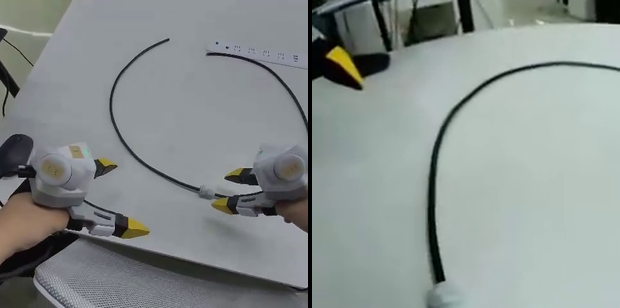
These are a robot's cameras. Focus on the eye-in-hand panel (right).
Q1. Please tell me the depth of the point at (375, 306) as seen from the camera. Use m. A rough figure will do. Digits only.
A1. 0.15

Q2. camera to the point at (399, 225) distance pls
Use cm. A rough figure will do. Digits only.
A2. 20

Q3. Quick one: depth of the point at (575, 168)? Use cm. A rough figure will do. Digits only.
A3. 23

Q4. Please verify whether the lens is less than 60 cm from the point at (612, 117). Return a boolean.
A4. True

